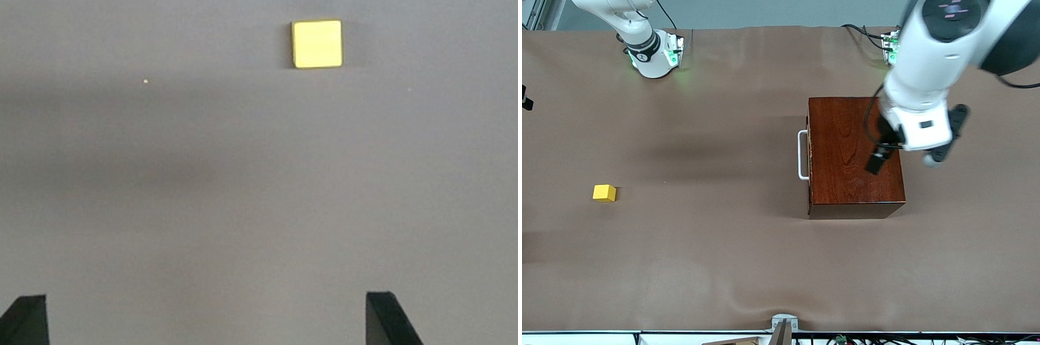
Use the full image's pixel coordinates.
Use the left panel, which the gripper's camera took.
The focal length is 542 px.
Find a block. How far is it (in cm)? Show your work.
Position in the image: (316, 42)
Edges: (289, 45), (342, 43)
Apparent size = sqrt((342 - 289)^2 + (45 - 43)^2) = 53 px
Real size: about 5.7 cm
Distance = focal length * real size / apparent size = 542 * 5.7 / 53 = 58.3 cm
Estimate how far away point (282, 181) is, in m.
0.662
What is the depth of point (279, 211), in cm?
67.0
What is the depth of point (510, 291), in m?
0.675
